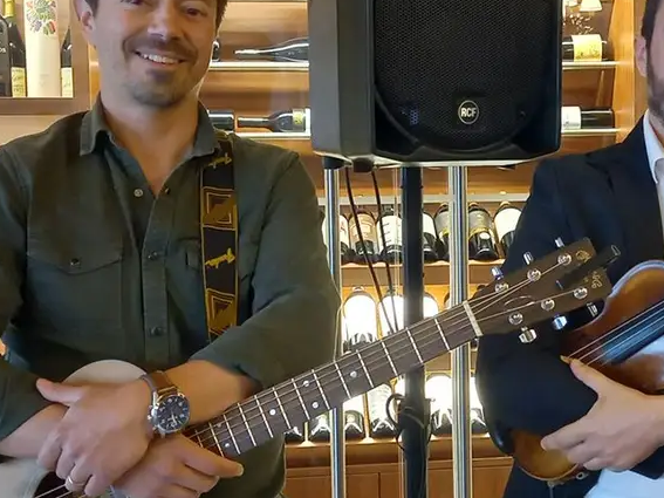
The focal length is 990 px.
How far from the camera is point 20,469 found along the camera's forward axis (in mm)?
1287

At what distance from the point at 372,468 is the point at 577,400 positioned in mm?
1262

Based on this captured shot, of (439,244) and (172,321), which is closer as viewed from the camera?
(172,321)

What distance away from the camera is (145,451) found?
3.80 feet

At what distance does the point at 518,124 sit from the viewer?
1.22m

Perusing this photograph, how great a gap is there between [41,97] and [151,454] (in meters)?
1.43

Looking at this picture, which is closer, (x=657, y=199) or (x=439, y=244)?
(x=657, y=199)

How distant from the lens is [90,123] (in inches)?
52.2

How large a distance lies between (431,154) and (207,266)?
32cm

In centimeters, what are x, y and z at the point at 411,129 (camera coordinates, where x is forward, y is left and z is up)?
(119, -10, 14)

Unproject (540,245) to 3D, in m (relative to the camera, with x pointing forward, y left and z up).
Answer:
(1.32, -0.28, 0.00)

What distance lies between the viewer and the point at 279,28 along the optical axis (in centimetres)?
249

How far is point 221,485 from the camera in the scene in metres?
1.29

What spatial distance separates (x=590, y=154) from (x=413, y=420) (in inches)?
17.5

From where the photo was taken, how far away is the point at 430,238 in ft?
7.93

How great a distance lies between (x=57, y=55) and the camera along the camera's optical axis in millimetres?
2426

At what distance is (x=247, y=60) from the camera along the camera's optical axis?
8.00 feet

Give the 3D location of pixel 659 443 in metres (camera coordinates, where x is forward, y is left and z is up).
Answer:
(1.14, -0.39, -0.23)

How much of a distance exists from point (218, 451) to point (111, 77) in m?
0.50

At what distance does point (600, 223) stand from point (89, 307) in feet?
2.19
